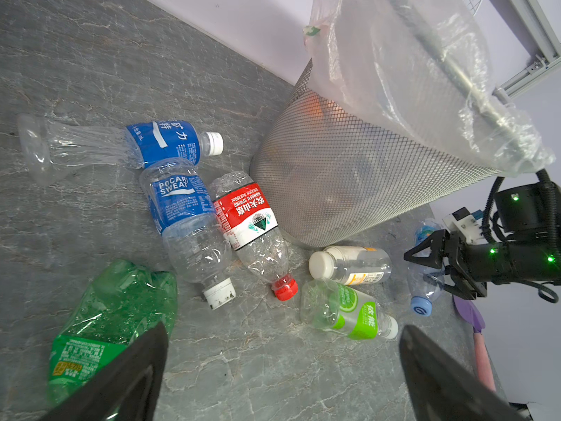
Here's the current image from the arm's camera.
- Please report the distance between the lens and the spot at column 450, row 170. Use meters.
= 0.214
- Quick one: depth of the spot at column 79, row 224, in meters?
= 0.243
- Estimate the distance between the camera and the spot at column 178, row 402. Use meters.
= 0.228
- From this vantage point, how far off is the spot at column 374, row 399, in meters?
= 0.348
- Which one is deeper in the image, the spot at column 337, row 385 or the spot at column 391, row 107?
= spot at column 337, row 385
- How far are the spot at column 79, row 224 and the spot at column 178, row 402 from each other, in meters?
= 0.194
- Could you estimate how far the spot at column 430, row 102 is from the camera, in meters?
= 0.165
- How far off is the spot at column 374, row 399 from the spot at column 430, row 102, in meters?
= 0.375
